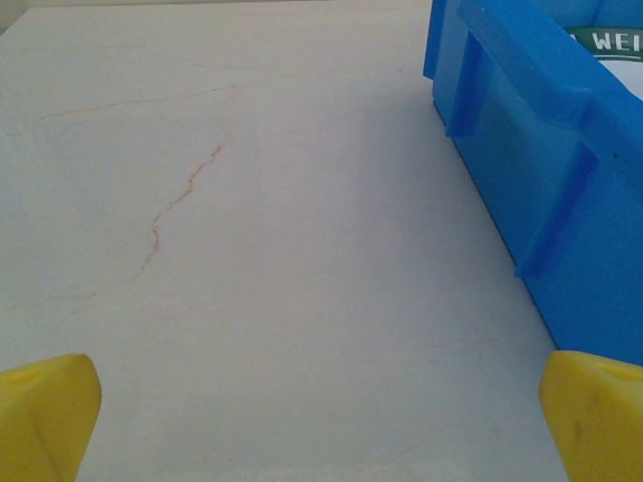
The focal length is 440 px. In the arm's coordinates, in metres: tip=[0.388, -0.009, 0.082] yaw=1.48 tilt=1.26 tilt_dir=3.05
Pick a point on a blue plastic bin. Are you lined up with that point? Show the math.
Blue plastic bin: at (565, 155)
Where the gripper would land if it went straight down: (316, 473)
Error right in the image ≈ 0.081 m
Error up in the image ≈ 0.072 m
Image right, in the arm's axes = (cos(yaw), sin(yaw)) = (cos(1.48), sin(1.48)) = (0.091, 0.996)
Image up, in the arm's axes = (-sin(yaw), cos(yaw)) = (-0.996, 0.091)
Move = error right · image right + error up · image up = 0.081 · (0.091, 0.996) + 0.072 · (-0.996, 0.091) = (-0.064, 0.087) m
Goal = tip + move = (0.388, -0.009) + (-0.064, 0.087) = (0.324, 0.078) m
Distance to move = √((-0.064)² + 0.087²) = 0.108 m
Lined up (within 0.02 m)? 0.108 ≥ 0.02, so no
